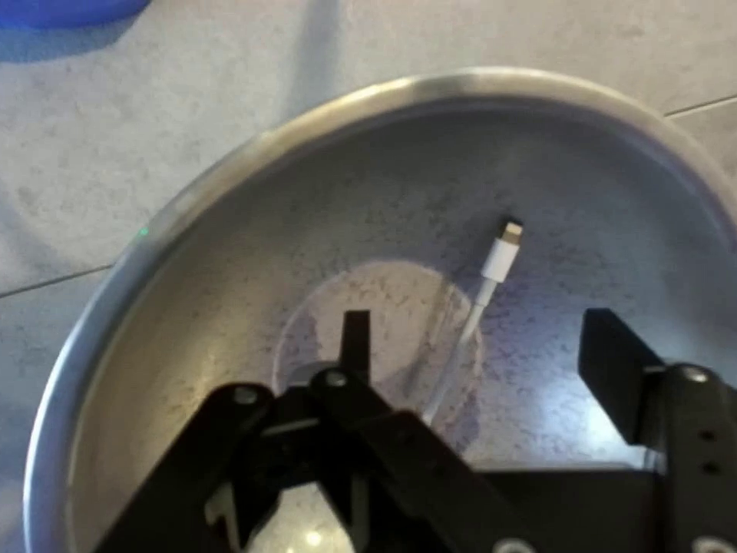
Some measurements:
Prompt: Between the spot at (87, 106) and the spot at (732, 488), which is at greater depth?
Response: the spot at (87, 106)

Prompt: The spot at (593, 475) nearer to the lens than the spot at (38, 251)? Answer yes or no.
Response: yes

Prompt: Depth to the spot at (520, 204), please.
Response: The depth is 19.3 centimetres.

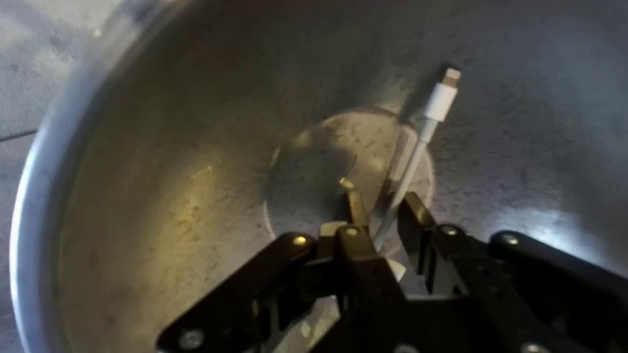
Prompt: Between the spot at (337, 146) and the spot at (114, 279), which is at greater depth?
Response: the spot at (337, 146)

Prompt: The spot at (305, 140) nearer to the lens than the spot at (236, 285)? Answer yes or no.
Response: no

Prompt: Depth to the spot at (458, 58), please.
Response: The depth is 14.0 centimetres.

